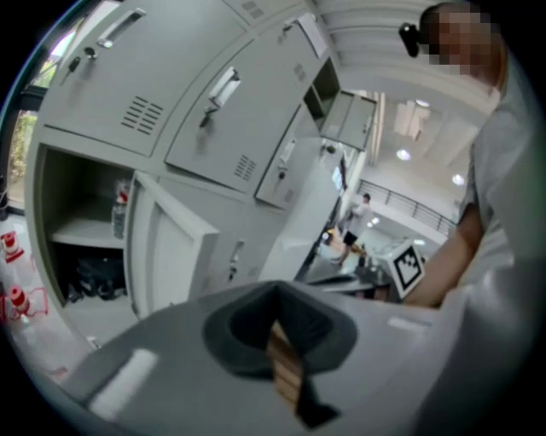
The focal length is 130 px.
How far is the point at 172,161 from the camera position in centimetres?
21.7

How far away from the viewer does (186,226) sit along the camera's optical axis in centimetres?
10.9

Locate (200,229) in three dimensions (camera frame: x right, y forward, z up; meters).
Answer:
(-0.067, 0.108, -0.010)

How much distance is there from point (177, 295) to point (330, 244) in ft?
16.37

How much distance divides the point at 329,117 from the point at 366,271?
0.84m

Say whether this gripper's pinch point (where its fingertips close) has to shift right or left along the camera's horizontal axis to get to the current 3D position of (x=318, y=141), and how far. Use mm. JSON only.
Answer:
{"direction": "right", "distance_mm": 232}

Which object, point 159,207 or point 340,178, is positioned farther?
point 340,178

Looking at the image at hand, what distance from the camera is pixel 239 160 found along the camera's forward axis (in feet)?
1.13

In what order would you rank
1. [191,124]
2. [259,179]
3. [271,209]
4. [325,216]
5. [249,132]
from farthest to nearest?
[325,216] → [271,209] → [259,179] → [249,132] → [191,124]

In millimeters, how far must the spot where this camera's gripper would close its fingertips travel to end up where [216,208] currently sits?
316

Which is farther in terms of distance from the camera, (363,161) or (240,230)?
(363,161)

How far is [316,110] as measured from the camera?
2.109ft

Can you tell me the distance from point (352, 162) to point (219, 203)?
6198mm

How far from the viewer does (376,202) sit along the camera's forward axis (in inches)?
204.87

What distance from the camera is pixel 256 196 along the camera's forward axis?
44.5cm

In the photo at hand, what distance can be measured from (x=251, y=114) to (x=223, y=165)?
0.556 ft

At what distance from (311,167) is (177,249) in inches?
27.45

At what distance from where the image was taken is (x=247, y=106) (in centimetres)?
28.3

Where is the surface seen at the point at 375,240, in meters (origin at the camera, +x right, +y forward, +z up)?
(5.218, 5.559, -1.133)

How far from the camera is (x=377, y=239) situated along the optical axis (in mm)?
5523

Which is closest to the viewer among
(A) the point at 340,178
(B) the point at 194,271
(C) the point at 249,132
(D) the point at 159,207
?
(B) the point at 194,271

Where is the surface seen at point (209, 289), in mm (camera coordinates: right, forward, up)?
(-271, 467, -297)

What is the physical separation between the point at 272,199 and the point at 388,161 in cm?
744.6

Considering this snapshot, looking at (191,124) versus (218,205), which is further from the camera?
(218,205)

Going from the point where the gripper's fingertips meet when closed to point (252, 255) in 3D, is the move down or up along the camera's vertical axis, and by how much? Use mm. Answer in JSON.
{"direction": "down", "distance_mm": 130}

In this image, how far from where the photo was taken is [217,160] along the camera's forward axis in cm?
29.6

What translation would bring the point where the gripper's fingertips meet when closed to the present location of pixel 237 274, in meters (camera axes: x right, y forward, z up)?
(-0.183, 0.467, -0.217)
